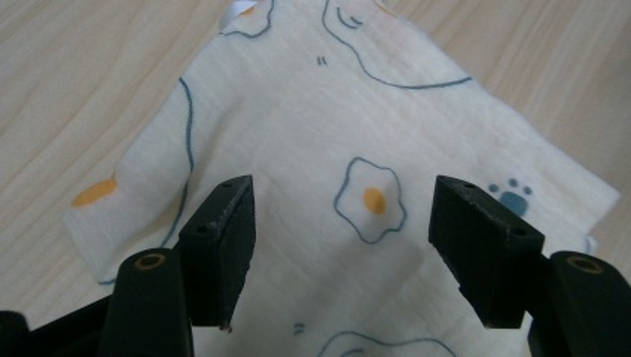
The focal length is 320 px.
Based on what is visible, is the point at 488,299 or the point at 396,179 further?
the point at 396,179

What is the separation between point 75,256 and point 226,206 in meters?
0.081

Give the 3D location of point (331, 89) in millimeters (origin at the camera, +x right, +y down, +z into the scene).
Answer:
(7, -38, 139)

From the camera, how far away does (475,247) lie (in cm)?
7.7

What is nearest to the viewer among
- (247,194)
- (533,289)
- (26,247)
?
(533,289)

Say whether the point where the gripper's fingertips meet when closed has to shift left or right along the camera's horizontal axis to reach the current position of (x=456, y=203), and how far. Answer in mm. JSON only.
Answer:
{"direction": "right", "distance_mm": 27}

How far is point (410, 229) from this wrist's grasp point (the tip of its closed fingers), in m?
0.034

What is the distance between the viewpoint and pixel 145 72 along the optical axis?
13.7cm

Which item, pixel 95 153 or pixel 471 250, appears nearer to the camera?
pixel 471 250

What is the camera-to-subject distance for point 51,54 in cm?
13.6

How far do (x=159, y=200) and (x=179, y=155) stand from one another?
0.018m

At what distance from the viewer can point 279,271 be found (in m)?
0.122

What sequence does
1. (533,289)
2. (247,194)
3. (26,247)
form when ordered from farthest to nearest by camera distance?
(26,247), (247,194), (533,289)

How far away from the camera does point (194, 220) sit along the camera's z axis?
7.2 centimetres

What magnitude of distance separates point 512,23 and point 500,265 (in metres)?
0.141

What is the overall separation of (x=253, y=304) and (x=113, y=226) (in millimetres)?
59

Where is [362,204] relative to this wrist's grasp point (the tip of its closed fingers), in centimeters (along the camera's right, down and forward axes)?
(0.9, 0.3, 1.6)

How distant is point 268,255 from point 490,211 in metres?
0.079

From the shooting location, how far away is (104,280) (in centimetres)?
11.6

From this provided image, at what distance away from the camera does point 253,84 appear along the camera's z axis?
0.449 ft

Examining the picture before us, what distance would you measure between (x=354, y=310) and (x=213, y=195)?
70 mm

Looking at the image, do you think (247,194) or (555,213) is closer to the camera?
(247,194)

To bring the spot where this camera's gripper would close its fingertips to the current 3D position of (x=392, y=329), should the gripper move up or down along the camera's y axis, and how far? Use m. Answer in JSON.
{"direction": "down", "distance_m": 0.048}

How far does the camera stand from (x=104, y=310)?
6.1cm

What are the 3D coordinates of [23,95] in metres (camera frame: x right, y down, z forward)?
(-0.119, -0.034, 0.131)

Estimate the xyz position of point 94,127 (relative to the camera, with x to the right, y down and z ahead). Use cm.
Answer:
(-8.9, -2.1, 13.0)

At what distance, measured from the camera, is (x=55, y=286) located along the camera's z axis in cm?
11.4
